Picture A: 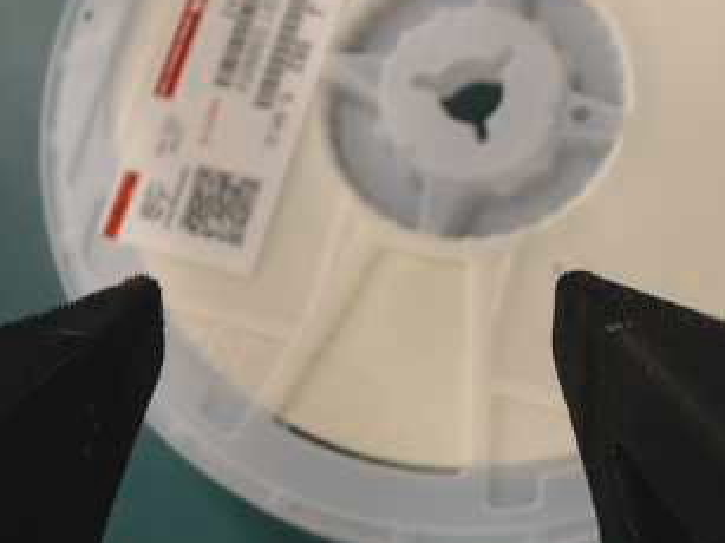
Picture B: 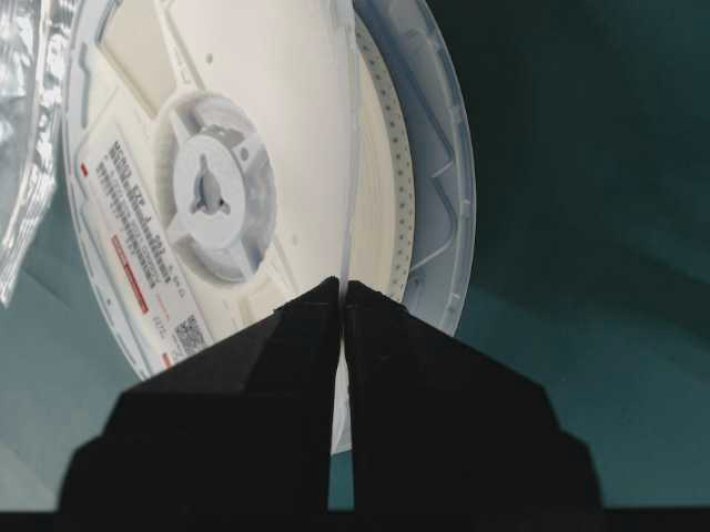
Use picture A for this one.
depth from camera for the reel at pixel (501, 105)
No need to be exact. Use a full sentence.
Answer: Judging by eye, the reel at pixel (501, 105) is 29 centimeters from the camera.
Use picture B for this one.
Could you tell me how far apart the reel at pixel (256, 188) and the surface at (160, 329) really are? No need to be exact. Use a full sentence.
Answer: The surface at (160, 329) lies at a distance from the reel at pixel (256, 188) of about 8 centimeters.
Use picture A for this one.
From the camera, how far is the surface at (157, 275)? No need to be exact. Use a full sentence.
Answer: Judging by eye, the surface at (157, 275) is 30 centimeters from the camera.
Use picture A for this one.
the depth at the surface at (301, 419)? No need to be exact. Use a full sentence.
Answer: The photo places the surface at (301, 419) at a depth of 28 centimeters.
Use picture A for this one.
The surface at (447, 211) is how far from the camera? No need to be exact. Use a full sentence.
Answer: In camera coordinates, the surface at (447, 211) has a depth of 29 centimeters.
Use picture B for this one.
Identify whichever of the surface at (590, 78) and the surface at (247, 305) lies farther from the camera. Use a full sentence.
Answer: Ranking the surface at (590, 78) and the surface at (247, 305) by depth, the farther comes out as the surface at (247, 305).
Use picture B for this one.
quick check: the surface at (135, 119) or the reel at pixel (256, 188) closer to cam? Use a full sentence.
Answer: Weighing the surface at (135, 119) against the reel at pixel (256, 188) for camera distance, the nearer is the reel at pixel (256, 188).
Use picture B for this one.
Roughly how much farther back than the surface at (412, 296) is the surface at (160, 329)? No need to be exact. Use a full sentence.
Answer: Compared with the surface at (412, 296), the surface at (160, 329) is farther from the lens by 8 centimeters.
